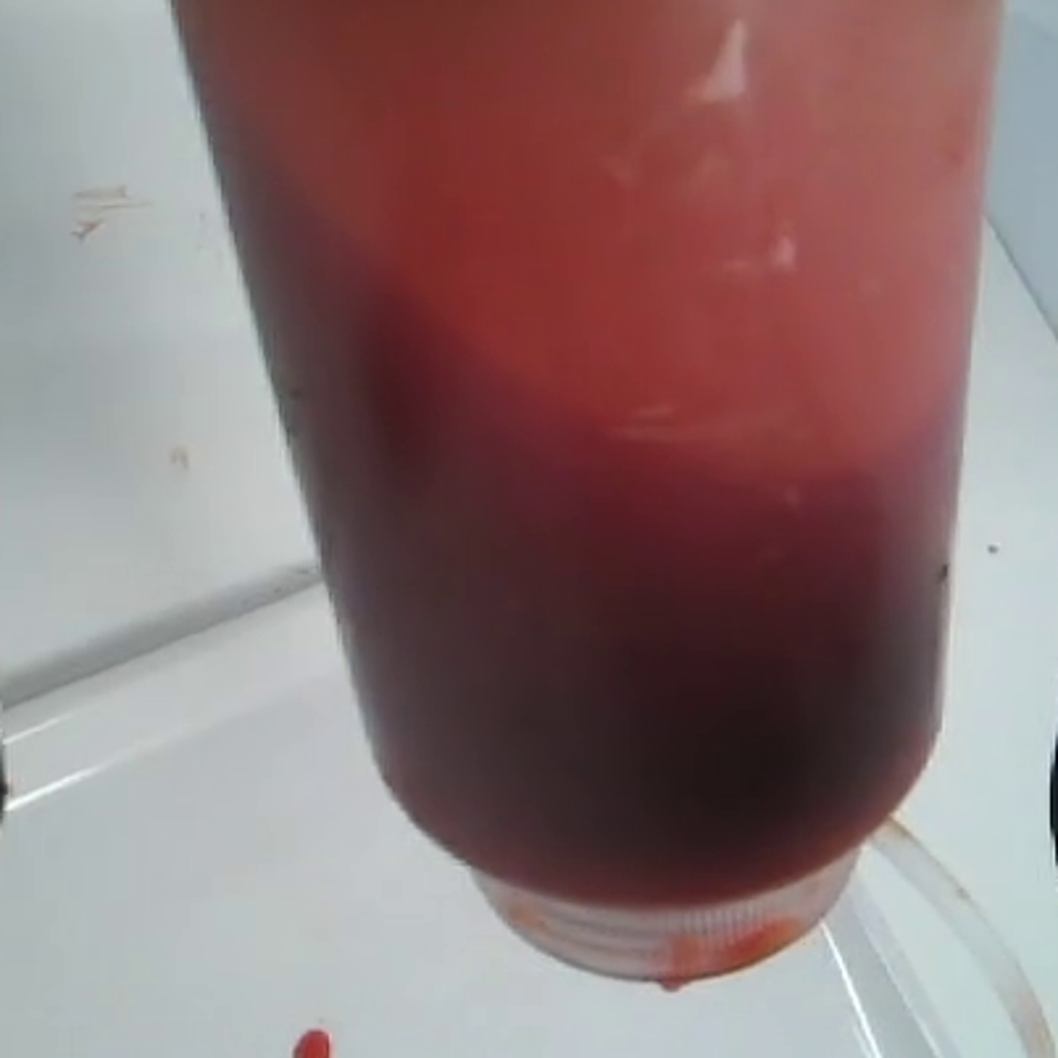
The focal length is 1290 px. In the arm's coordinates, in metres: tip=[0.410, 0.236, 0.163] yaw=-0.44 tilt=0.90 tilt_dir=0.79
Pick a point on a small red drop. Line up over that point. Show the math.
Small red drop: at (311, 1056)
Where the gripper would land: (522, 790)
Error right in the picture ≈ 0.039 m, ignoring height (the point only appears left of the landing spot because of the viewpoint)
Error up in the picture ≈ -0.018 m
Picture right, in the arm's axes = (cos(yaw), sin(yaw)) = (cos(-0.44), sin(-0.44)) = (0.905, -0.426)
Picture up, in the arm's axes = (-sin(yaw), cos(yaw)) = (0.426, 0.905)
Move = error right × picture right + error up × picture up = 0.039 × (0.905, -0.426) + (-0.018) × (0.426, 0.905) = (0.028, -0.033) m
Target = tip + move = (0.410, 0.236) + (0.028, -0.033) = (0.438, 0.203) m
Distance to move = √(0.028² + (-0.033)²) = 0.043 m
Lined up before the move (within 0.02 m)? 0.043 ≥ 0.02, so no
